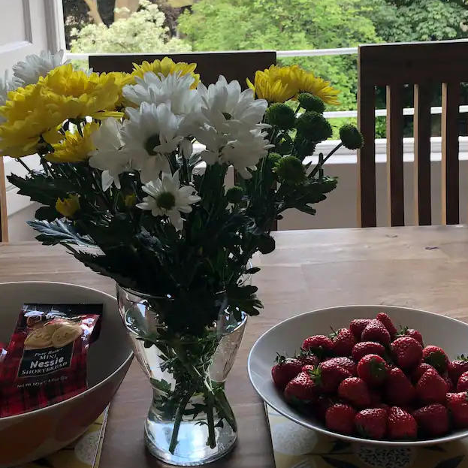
Before I go further, how long is the red tartan packaging @ 46,356? [metres] Leave out the unit. Answer: 0.137
Looking at the picture, what's the actual width of the red tartan packaging @ 46,356? [metres] Leave out the unit. Answer: 0.086
The flower bouquet — how wide is it in reality? [metres] Leave out the unit. Answer: 0.349
how far between the yellow patterned placemat @ 376,462 and the glass vase @ 185,378
[metres] Leave out the unit. Answer: 0.200
In this image, which is closer: the yellow patterned placemat @ 376,462 or the flower bouquet? Answer: flower bouquet
